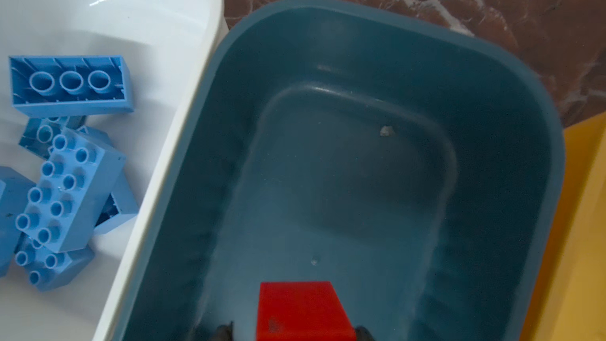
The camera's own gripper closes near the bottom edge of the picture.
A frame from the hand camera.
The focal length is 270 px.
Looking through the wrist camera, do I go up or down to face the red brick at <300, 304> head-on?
up

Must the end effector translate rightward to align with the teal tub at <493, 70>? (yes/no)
Yes

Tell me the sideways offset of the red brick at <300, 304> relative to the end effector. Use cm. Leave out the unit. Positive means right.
0.3

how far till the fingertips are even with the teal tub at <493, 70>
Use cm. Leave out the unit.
6.8

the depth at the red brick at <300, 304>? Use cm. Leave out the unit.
9.5

